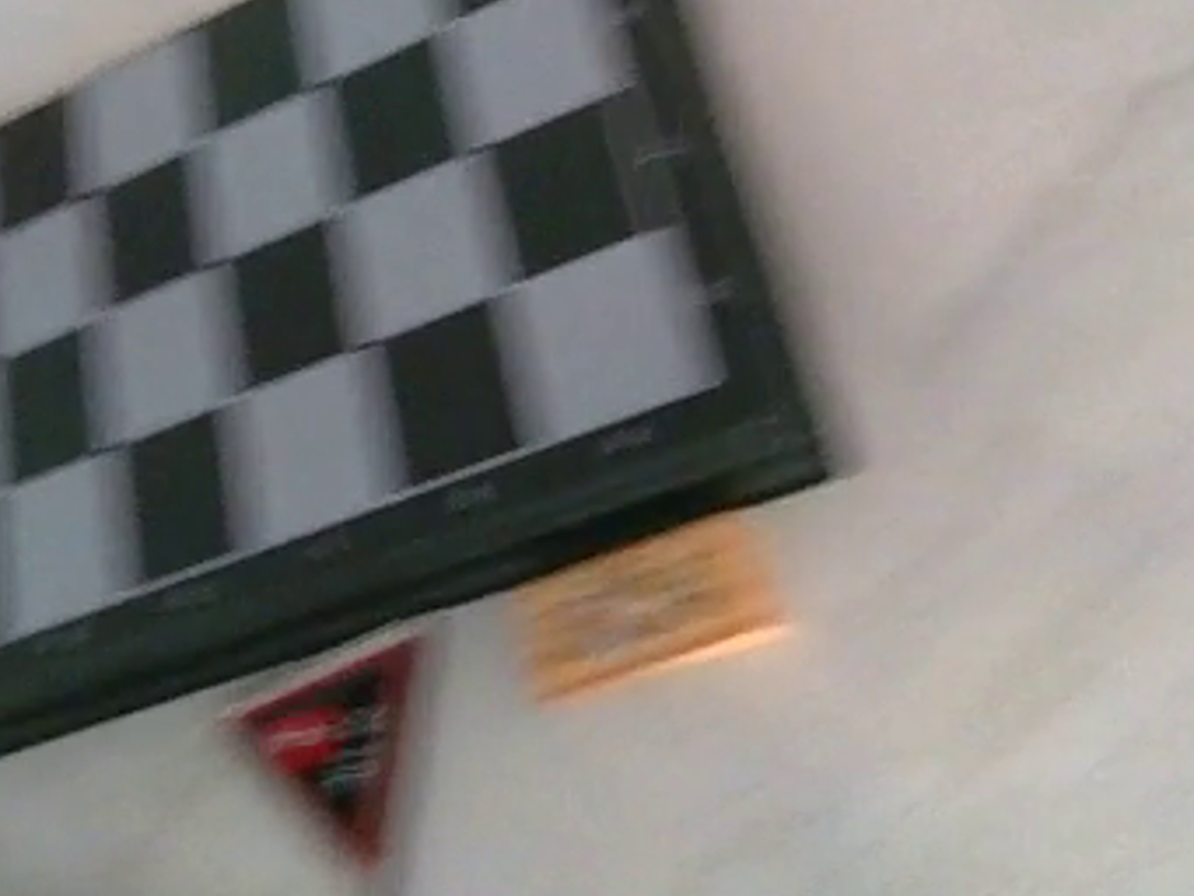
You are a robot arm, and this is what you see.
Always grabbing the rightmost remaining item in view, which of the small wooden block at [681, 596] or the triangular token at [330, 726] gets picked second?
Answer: the triangular token
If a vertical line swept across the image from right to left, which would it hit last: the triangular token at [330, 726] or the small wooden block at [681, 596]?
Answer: the triangular token
